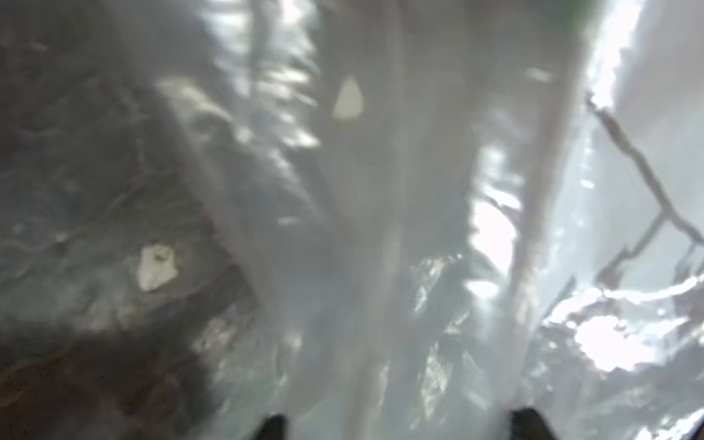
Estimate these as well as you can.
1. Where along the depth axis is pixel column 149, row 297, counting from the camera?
0.094 m
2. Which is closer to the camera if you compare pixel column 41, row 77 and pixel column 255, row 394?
pixel column 41, row 77
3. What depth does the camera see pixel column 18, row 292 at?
0.081 m
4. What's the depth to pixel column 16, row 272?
0.080 m
